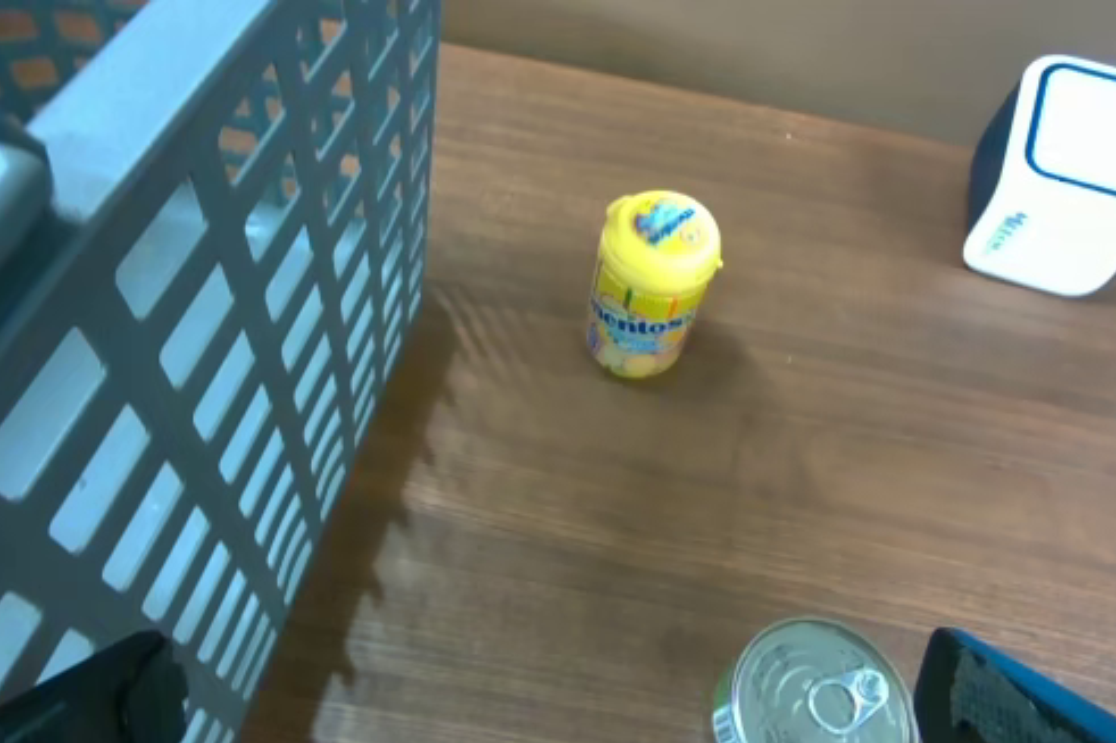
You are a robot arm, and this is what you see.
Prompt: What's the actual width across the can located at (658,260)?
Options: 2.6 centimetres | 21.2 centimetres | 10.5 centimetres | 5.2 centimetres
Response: 5.2 centimetres

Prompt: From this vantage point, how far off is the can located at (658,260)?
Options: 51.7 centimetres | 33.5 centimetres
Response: 33.5 centimetres

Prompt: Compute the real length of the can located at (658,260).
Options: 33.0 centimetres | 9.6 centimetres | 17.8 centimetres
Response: 9.6 centimetres

